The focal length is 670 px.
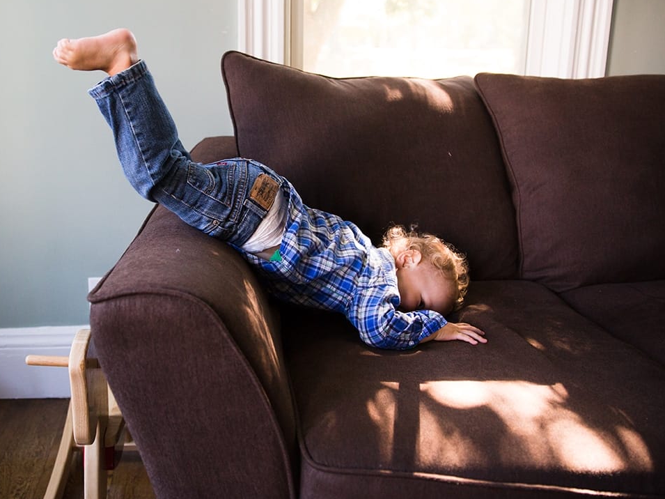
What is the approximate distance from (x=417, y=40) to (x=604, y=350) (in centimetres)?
132

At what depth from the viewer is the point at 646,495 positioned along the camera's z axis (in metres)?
1.08

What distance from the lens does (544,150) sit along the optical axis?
71.1 inches

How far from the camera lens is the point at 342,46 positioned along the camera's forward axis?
2.28 m

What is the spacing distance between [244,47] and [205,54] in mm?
120

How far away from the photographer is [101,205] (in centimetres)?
208

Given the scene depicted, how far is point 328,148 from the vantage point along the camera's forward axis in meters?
1.66

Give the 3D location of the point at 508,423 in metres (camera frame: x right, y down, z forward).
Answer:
(0.30, 0.29, 1.13)

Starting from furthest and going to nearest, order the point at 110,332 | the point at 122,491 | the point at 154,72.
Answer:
the point at 154,72 > the point at 122,491 > the point at 110,332

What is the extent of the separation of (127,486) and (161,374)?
88 cm

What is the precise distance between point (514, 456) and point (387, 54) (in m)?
1.60

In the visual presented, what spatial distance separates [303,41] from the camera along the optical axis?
7.36 feet

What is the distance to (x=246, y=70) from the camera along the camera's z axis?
1632 mm

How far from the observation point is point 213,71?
2.04 meters

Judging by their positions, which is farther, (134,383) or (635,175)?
(635,175)

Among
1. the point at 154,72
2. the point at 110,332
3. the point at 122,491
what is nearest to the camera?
the point at 110,332

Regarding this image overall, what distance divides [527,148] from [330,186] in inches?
22.4

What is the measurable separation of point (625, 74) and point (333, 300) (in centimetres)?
147

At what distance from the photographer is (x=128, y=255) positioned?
116cm

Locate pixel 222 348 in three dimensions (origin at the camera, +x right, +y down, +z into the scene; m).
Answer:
(-0.17, 0.15, 1.00)

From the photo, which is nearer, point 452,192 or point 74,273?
point 452,192

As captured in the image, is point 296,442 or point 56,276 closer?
point 296,442

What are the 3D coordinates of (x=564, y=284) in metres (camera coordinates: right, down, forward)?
(0.63, 0.10, 1.80)
